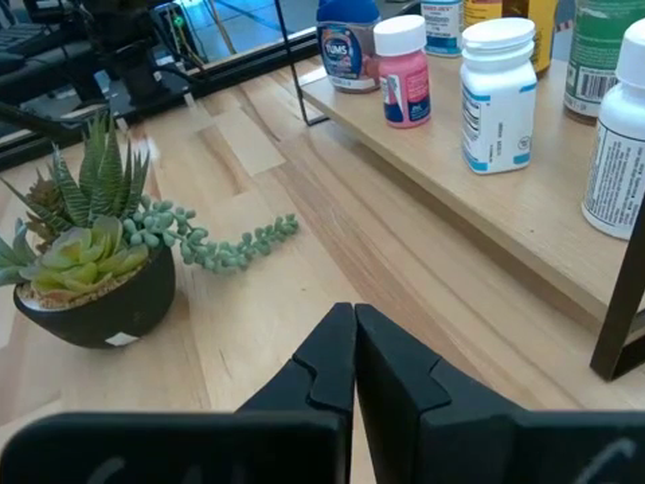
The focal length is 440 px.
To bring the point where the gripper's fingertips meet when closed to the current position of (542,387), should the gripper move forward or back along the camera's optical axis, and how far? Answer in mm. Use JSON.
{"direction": "forward", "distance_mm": 112}

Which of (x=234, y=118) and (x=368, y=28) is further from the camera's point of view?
(x=234, y=118)

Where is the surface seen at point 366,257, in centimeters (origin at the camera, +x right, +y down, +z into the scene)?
(3.2, 1.1, 32.2)

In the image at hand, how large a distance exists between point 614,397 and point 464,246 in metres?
0.129

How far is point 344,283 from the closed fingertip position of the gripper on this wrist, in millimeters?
197

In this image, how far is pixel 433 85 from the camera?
1.370ft

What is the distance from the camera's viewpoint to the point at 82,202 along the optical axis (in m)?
0.282

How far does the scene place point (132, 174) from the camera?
0.319 meters

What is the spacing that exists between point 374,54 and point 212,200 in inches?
8.21

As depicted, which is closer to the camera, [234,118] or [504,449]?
[504,449]

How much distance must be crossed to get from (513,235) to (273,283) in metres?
0.165

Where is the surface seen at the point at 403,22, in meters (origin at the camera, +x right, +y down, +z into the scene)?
(0.062, -0.167, 0.332)

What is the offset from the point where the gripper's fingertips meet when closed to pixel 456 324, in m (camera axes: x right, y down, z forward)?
(0.071, 0.030, 0.152)

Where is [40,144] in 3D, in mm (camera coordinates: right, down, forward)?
(-418, -145, 639)

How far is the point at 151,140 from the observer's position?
593mm

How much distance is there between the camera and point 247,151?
502 millimetres

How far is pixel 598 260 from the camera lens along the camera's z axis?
21.8 centimetres

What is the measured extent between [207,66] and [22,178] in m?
0.336

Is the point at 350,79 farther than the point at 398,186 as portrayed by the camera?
Yes

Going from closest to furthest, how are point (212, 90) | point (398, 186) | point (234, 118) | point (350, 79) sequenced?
point (398, 186)
point (350, 79)
point (234, 118)
point (212, 90)

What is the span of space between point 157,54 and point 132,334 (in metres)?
0.580

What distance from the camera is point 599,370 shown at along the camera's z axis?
0.712ft

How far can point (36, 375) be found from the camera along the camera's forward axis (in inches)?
11.77

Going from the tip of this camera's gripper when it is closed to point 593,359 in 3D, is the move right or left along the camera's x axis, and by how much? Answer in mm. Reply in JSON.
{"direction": "right", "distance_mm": 127}

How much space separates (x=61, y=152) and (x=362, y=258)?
0.547 metres

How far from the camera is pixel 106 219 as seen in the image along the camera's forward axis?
281 millimetres

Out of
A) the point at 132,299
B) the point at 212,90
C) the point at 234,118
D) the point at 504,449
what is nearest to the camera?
the point at 504,449
